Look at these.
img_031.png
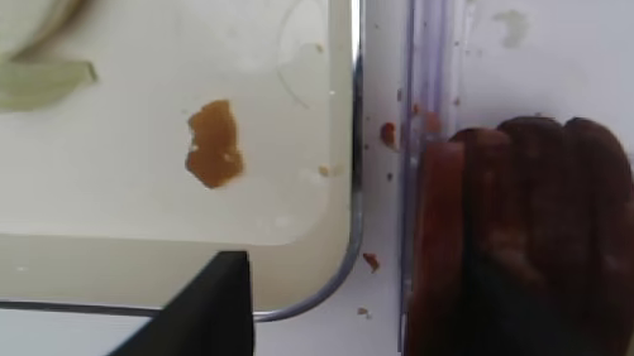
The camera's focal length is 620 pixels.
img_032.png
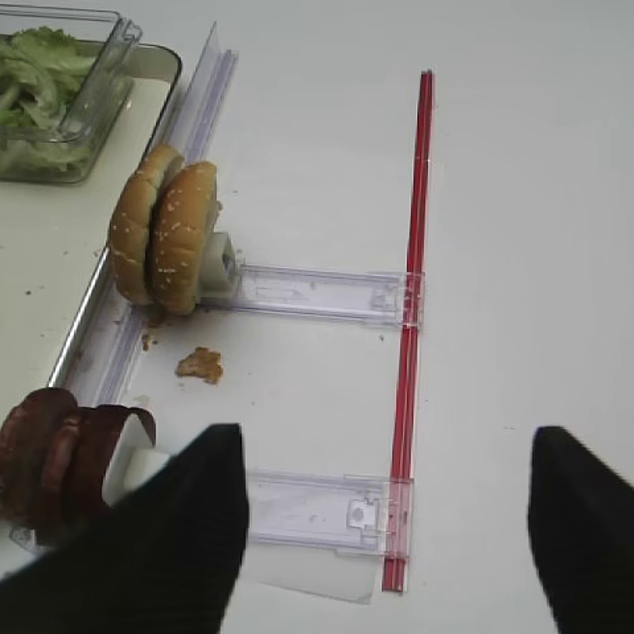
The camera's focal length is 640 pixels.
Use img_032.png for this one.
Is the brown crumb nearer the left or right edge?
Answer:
Left
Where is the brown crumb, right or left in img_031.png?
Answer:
Left
